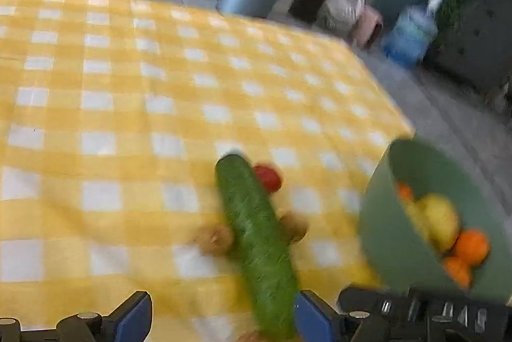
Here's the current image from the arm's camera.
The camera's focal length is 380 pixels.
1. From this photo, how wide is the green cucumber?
1.4 inches
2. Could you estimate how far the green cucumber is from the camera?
9.9 inches
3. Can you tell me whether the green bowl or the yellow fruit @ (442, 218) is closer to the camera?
the green bowl
